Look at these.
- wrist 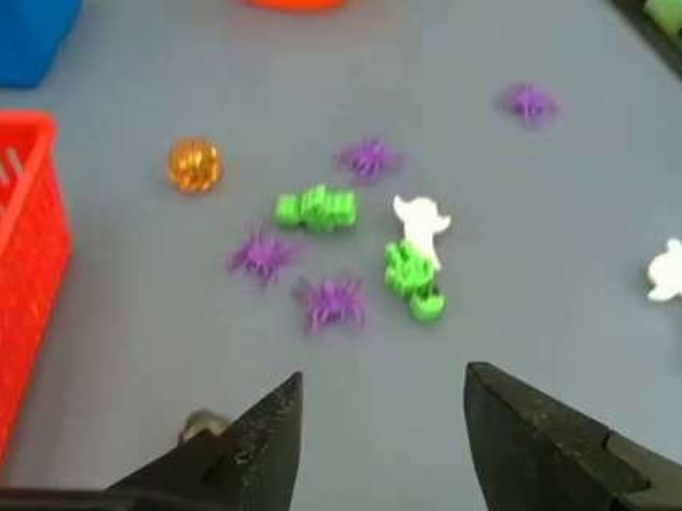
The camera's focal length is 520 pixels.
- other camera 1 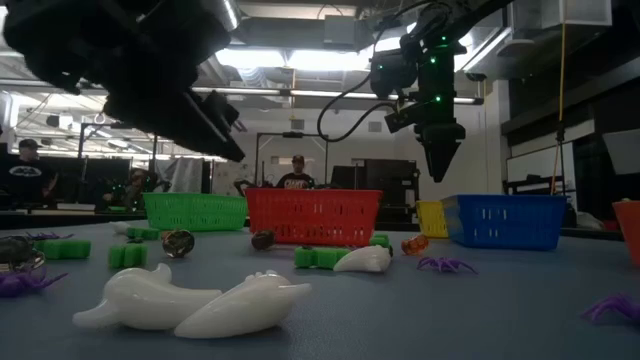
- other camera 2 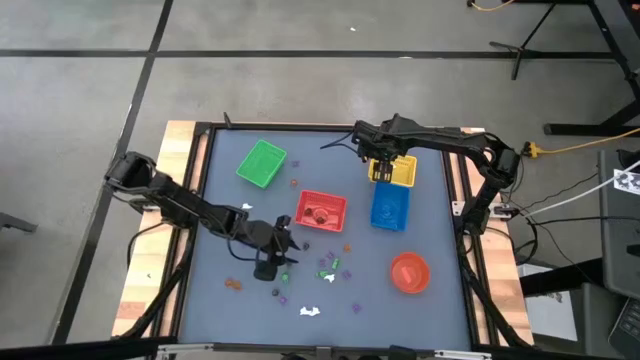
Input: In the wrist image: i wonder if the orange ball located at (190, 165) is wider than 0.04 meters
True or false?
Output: False
